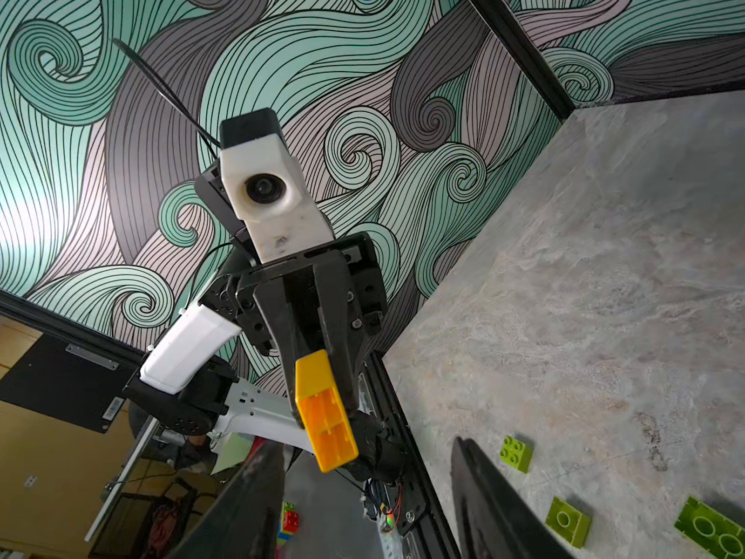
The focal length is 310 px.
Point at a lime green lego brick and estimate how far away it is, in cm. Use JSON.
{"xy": [567, 521], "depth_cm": 34.2}
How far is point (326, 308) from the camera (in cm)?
18.0
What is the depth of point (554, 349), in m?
0.454
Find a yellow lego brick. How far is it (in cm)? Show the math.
Location: (322, 412)
Edge pixels: (301, 418), (342, 405)
Span in the image = sqrt((342 - 301)^2 + (418 - 405)^2) = 43 px
Real span: about 1.7 cm
Distance from the camera = focal length * real span / span in the image = 310 * 1.7 / 43 = 12.3 cm
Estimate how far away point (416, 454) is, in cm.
56.9
